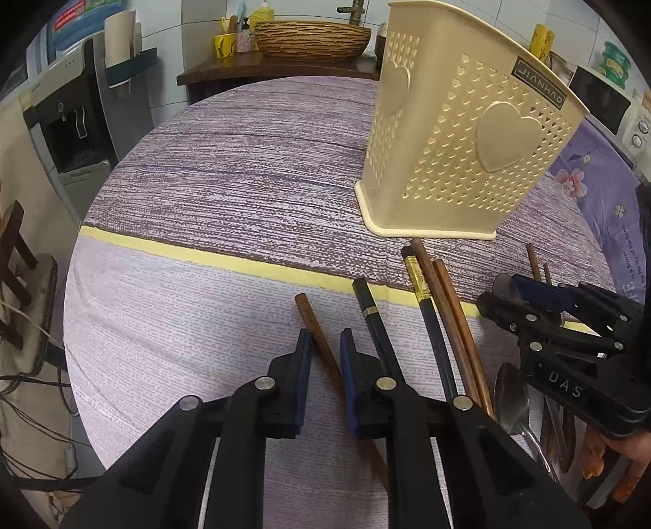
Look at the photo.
- Estimate depth: the point at <444, 271>.
1. 11 centimetres 2. 16 centimetres
- 2.
- Estimate depth: the point at <223, 78>.
1. 52 centimetres 2. 75 centimetres 3. 109 centimetres 4. 36 centimetres
- 1.
- Estimate depth: the point at <202, 116>.
1. 26 centimetres 2. 16 centimetres 3. 43 centimetres
- 1.
- Estimate depth: the point at <282, 363>.
1. 9 centimetres 2. 4 centimetres
- 1.
- Estimate depth: the point at <429, 230>.
1. 18 centimetres 2. 28 centimetres
- 1.
- Estimate depth: the point at <166, 327>.
1. 6 centimetres 2. 54 centimetres 3. 12 centimetres 4. 26 centimetres
- 3.
